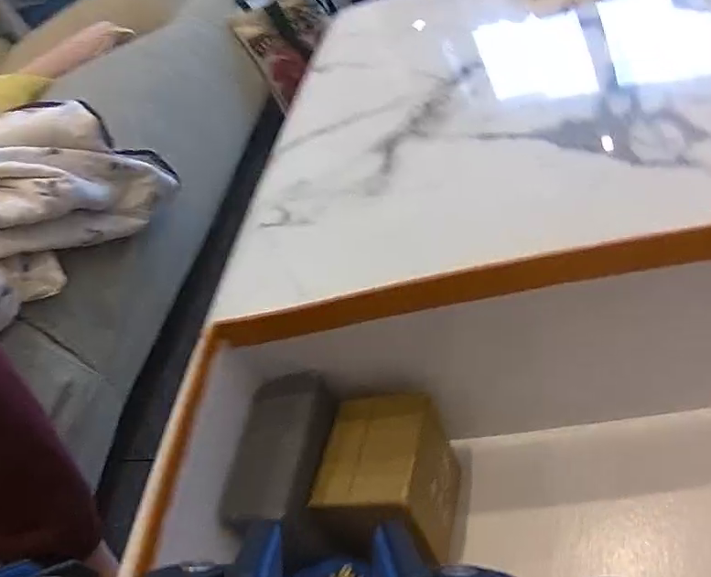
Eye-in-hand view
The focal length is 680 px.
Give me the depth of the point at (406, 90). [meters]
0.612 meters.

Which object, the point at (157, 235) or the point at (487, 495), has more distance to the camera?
The point at (157, 235).

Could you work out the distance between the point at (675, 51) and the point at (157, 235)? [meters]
0.779 meters.

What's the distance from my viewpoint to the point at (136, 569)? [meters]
0.215 meters.

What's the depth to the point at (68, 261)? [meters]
0.865 meters.

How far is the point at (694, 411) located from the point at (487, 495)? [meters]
0.106 meters.

